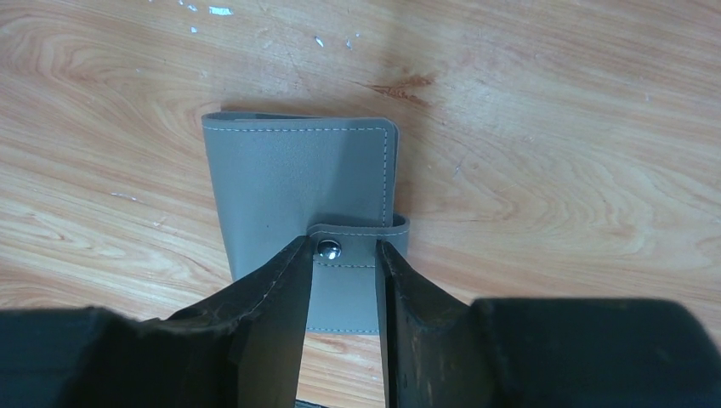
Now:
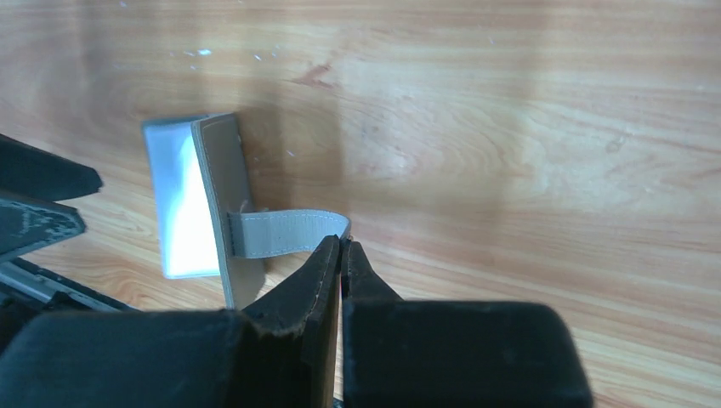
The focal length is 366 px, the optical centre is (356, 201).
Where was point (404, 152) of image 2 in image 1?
[502, 197]
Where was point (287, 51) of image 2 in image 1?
[372, 45]
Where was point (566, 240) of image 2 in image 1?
[637, 293]
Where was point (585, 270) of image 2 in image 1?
hidden
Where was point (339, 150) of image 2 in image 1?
[419, 182]
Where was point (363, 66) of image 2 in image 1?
[481, 91]
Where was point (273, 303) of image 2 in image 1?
on the gripper
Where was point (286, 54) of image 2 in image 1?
[370, 49]
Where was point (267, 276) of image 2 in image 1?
hidden
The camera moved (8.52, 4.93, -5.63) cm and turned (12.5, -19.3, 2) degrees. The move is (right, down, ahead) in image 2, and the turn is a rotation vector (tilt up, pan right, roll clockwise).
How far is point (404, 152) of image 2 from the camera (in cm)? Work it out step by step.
Same point in image 1: (502, 197)
Lens distortion: small
Corrected for the turn = (502, 197) rotated by (-12.5, 19.3, -2) degrees = (682, 278)
Shift in x = 682 − 404 = 278 px
Pixels from centre = 682 − 356 = 326 px
Depth = (focal length × move right − pixels from centre × move ahead) / shift = (366 × 8.52 − 326 × (-5.63)) / 278 = (3118.32 − (-1835.38)) / 278 = 4953.7 / 278 = 17.8 cm
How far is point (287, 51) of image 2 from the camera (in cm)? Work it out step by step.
Same point in image 1: (372, 45)
Lens distortion: small
Corrected for the turn = (372, 45) rotated by (-12.5, 19.3, -2) degrees = (493, 123)
Shift in x = 493 − 287 = 206 px
Pixels from centre = 493 − 356 = 137 px
Depth = (focal length × move right − pixels from centre × move ahead) / shift = (366 × 8.52 − 137 × (-5.63)) / 206 = (3118.32 − (-771.31)) / 206 = 3889.63 / 206 = 18.9 cm
